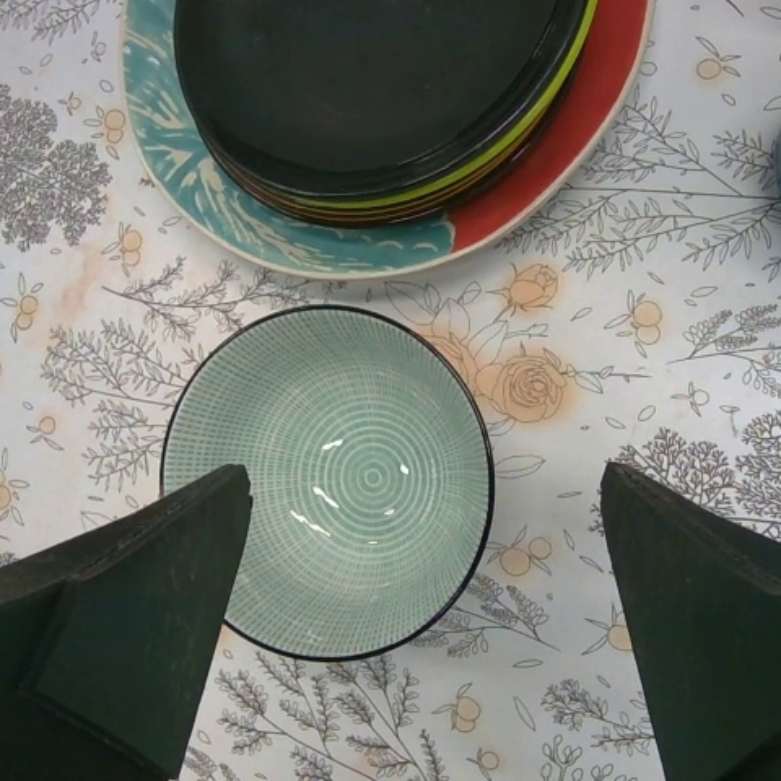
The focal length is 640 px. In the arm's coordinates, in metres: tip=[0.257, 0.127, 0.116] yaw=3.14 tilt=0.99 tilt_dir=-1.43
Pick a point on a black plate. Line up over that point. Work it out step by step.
Black plate: pixel (355, 98)
Going straight down, the gripper lands at: (468, 474)
Error right in the picture: about -0.037 m
Error up in the picture: about 0.128 m
Picture right, in the arm's axes = (cos(yaw), sin(yaw)) = (cos(3.14), sin(3.14)) = (-1.000, 0.002)
Picture up, in the arm's axes = (-sin(yaw), cos(yaw)) = (-0.002, -1.000)
Move = error right * picture right + error up * picture up = -0.037 * (-1.000, 0.002) + 0.128 * (-0.002, -1.000) = (0.037, -0.128) m
Goal = tip + move = (0.257, 0.127) + (0.037, -0.128) = (0.294, -0.001) m
Distance to move = sqrt(0.037^2 + (-0.128)^2) = 0.133 m
Lined up already (within 0.02 m)? 0.133 >= 0.02, so no
